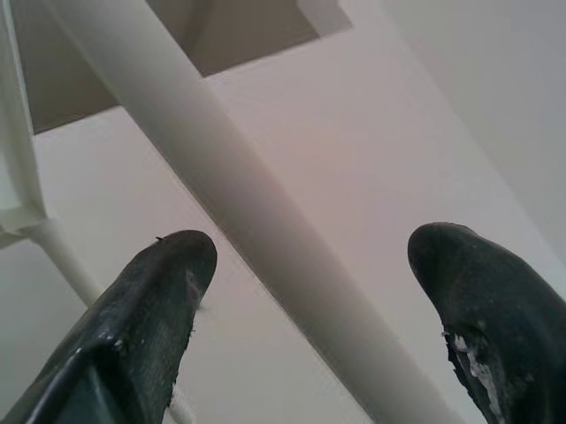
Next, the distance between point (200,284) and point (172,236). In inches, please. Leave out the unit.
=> 0.6
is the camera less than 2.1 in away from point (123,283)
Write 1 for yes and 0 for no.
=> 0
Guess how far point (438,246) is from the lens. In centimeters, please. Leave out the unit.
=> 8.5
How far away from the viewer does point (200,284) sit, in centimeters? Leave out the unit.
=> 9.0
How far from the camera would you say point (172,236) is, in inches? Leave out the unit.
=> 3.7
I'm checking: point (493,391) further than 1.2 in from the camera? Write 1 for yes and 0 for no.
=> 1
